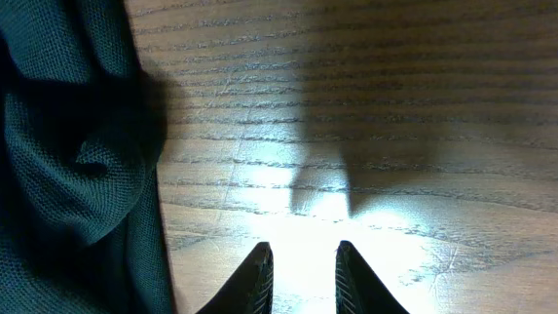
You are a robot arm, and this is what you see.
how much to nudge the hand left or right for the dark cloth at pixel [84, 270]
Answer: 0.080 m left or so.
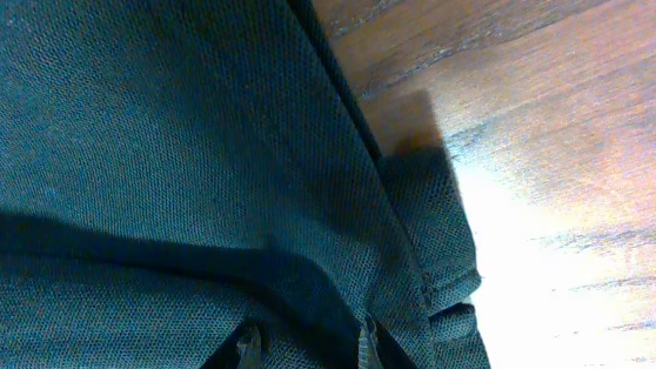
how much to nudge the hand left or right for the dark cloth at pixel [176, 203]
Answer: 0.035 m left or so.
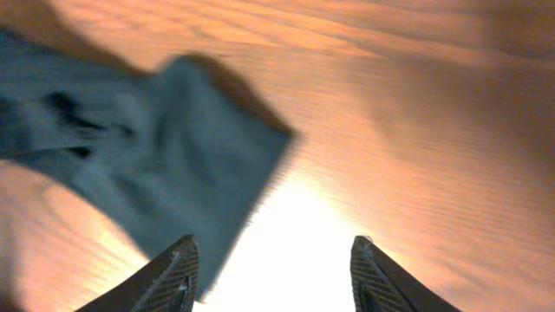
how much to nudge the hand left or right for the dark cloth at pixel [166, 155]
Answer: 0.117 m left or so.
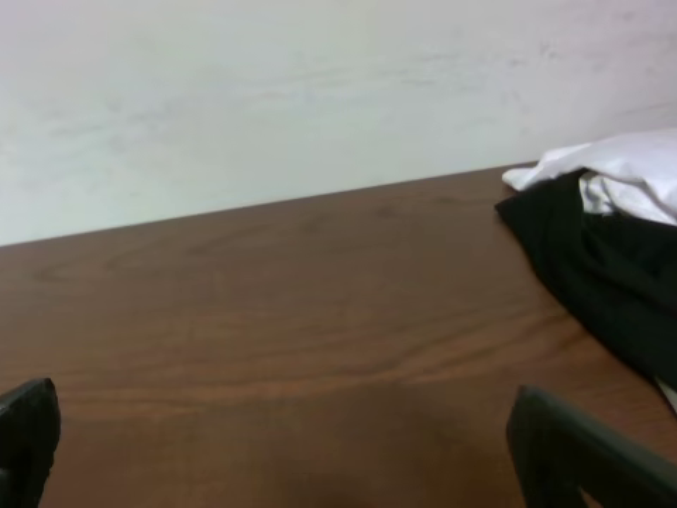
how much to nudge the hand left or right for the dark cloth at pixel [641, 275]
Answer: 0.236 m right or so.
